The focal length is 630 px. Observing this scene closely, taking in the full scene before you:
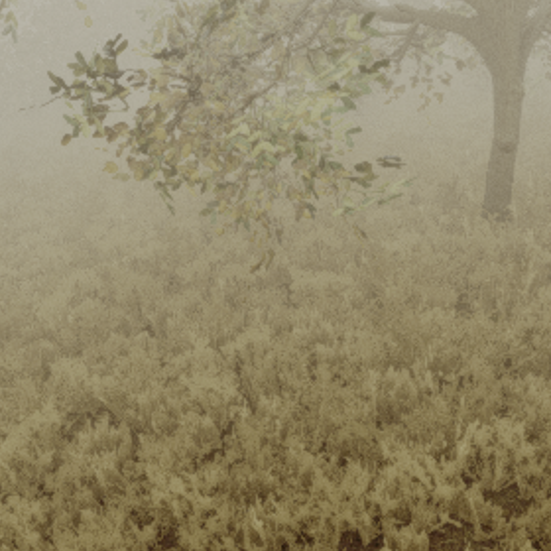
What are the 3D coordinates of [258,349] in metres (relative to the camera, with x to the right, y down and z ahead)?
(-0.17, 0.74, 6.57)

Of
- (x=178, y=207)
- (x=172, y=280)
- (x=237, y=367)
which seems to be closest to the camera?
(x=237, y=367)

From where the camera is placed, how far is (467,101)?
1706 cm

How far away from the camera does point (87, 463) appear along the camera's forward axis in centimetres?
539

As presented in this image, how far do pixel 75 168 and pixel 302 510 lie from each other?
12.7 m

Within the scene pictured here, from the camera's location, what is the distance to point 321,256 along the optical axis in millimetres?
8495

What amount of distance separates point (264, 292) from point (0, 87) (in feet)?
64.1

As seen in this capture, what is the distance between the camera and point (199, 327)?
7.31 metres

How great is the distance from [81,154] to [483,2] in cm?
1206

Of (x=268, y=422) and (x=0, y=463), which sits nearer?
(x=0, y=463)

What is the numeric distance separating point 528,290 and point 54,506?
5.22 metres

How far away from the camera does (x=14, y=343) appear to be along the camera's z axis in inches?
298

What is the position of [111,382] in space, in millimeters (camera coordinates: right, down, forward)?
(-1596, 1023, 6187)

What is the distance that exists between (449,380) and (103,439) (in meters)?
3.15

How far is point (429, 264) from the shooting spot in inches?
308

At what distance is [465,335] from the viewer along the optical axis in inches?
244

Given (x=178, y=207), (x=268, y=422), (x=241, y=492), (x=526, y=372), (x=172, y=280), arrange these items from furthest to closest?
(x=178, y=207)
(x=172, y=280)
(x=526, y=372)
(x=268, y=422)
(x=241, y=492)

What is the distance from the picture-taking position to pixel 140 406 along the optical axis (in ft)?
19.5

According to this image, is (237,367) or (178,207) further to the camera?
(178,207)

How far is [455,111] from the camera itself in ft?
52.4

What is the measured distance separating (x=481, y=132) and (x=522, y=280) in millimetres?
8439

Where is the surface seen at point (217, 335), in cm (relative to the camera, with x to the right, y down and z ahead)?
(-64, 64, 703)

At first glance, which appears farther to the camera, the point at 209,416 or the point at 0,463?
the point at 209,416
